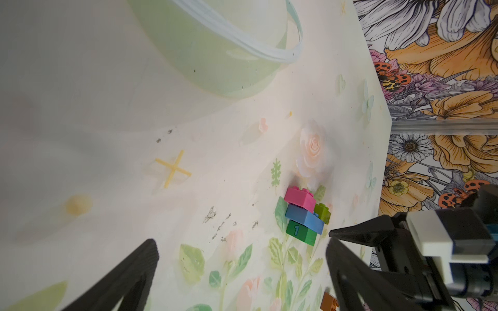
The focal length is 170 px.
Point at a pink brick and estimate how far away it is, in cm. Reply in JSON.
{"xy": [299, 198], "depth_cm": 24.2}
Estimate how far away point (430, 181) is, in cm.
64.1
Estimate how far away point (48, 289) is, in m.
0.10
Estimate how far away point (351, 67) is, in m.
0.40
